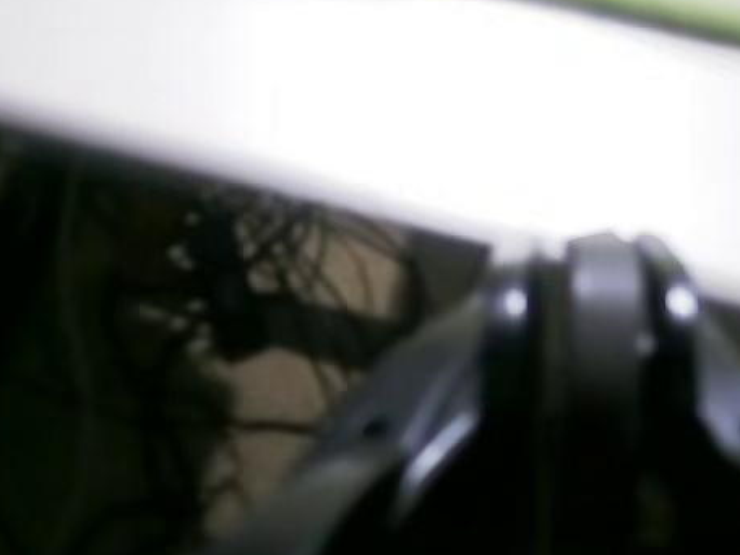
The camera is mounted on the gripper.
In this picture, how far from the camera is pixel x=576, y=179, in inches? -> roughly 7.0 in
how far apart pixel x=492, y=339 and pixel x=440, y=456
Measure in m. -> roughly 0.018 m
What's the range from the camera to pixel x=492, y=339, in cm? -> roughly 9.5 cm
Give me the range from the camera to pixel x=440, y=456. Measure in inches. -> roughly 3.2 in
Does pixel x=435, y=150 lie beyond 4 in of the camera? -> yes
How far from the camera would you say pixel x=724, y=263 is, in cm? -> roughly 16.7 cm
